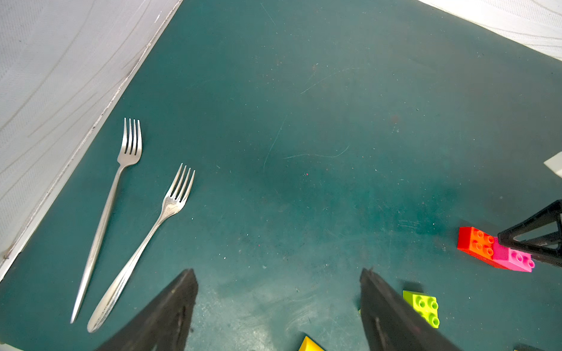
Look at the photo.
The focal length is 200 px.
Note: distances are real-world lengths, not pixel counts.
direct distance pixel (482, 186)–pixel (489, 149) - 7 cm
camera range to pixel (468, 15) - 41 cm
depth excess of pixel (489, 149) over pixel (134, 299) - 11 cm
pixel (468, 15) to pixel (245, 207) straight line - 58 cm
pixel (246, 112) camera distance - 31 cm
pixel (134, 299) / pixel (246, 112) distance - 26 cm
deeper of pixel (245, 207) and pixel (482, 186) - pixel (482, 186)
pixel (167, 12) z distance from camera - 34 cm
